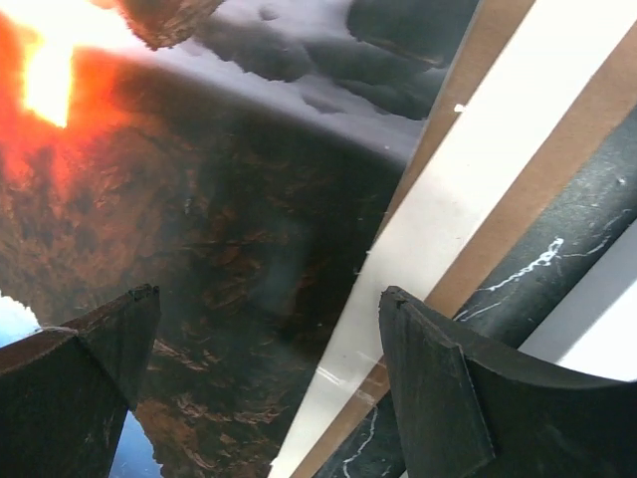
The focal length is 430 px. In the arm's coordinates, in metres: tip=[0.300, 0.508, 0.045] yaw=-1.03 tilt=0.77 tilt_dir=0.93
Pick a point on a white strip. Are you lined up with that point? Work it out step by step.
White strip: pixel (570, 32)
Spot straight below the gripper: (282, 282)
Offset right in the picture ≈ 0.088 m
Offset up in the picture ≈ 0.082 m
Picture right, in the arm's axes = (cos(yaw), sin(yaw)) = (cos(-1.03), sin(-1.03)) = (0.515, -0.857)
Picture up, in the arm's axes = (-sin(yaw), cos(yaw)) = (0.857, 0.515)
Move = offset right · picture right + offset up · picture up = 0.088 · (0.515, -0.857) + 0.082 · (0.857, 0.515) = (0.116, -0.033) m
Goal = tip + move = (0.300, 0.508) + (0.116, -0.033) = (0.416, 0.475) m
Length of the move = √(0.116² + (-0.033)²) = 0.121 m
Lined up (within 0.02 m)? 0.121 ≥ 0.02, so no
